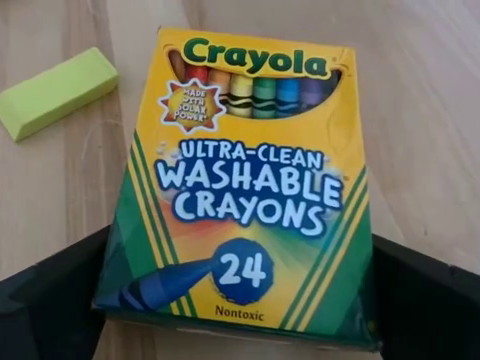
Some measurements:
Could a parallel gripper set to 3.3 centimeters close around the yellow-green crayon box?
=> No.
